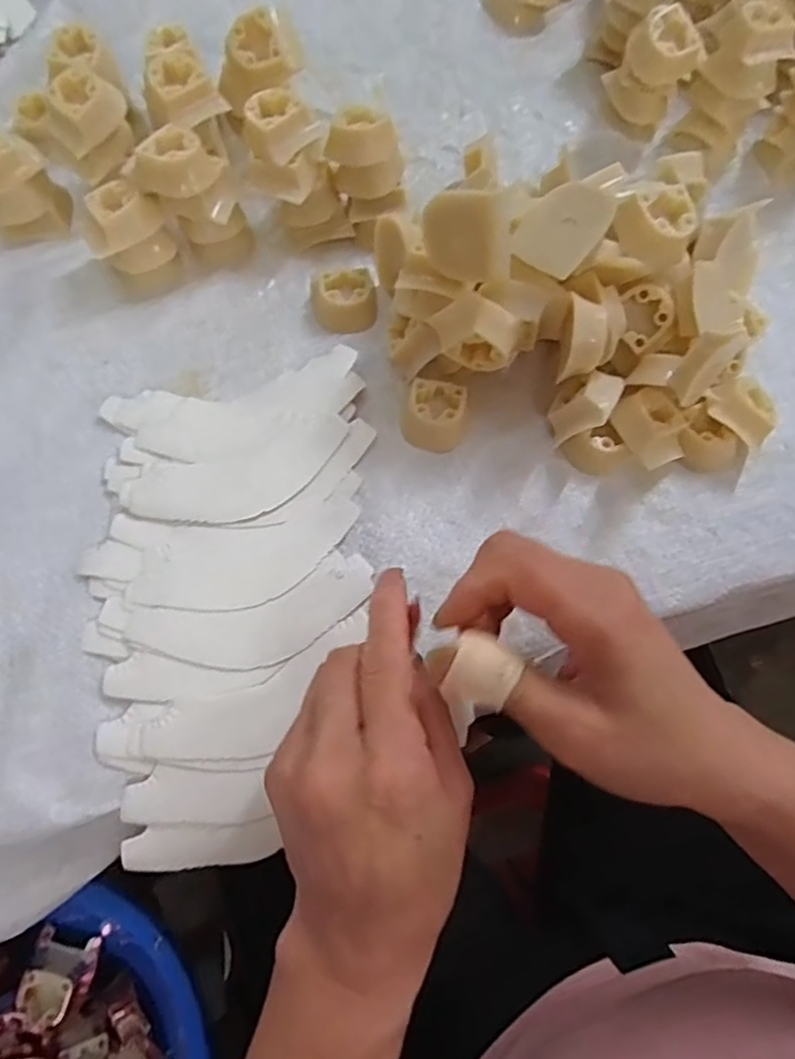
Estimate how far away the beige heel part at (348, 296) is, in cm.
38.3
